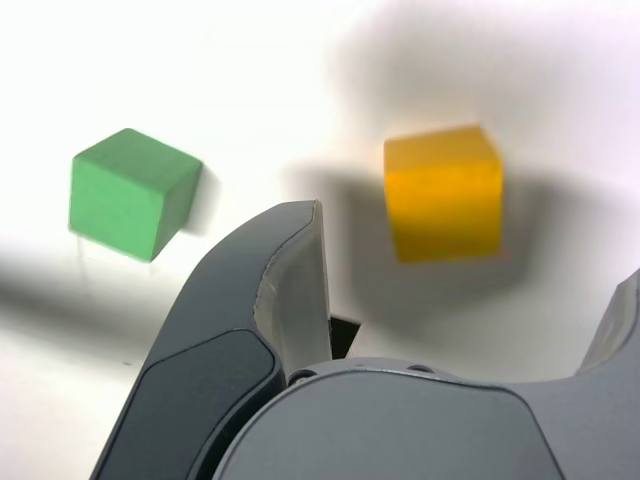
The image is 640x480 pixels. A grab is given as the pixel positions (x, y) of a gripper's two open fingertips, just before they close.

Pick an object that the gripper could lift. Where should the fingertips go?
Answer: [[363, 192], [514, 174]]

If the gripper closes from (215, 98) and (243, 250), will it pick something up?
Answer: No

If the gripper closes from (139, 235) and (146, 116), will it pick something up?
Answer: Yes

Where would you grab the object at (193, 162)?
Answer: [[123, 102], [170, 249]]

